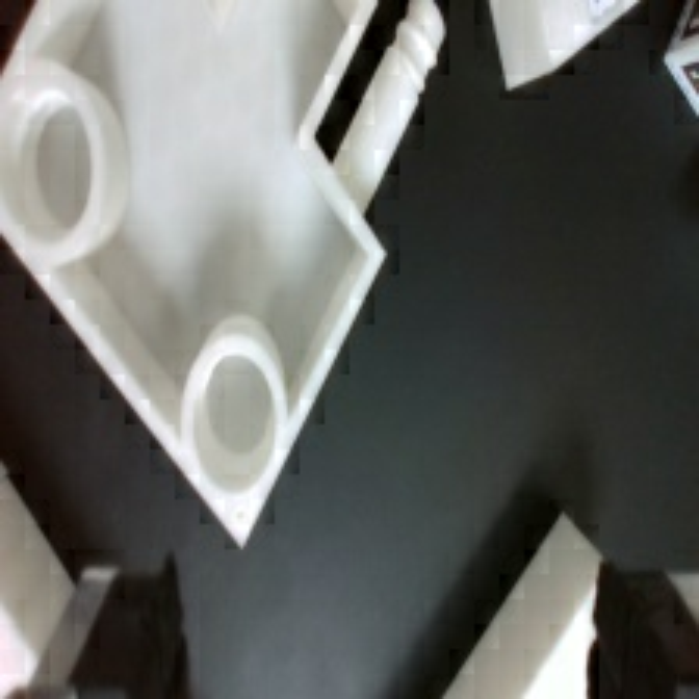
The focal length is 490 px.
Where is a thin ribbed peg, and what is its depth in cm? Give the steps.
Location: (382, 110)
Edge pixels: (366, 91), (413, 114)
Apparent span = sqrt((413 - 366)^2 + (114 - 91)^2) = 52 px
True span: about 1.7 cm
Depth = focal length * true span / apparent span = 490 * 1.7 / 52 = 16.0 cm
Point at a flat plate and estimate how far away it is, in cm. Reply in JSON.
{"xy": [188, 251], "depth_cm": 17.4}
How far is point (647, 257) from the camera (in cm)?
20.5
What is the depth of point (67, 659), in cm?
6.6
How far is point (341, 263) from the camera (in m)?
0.182
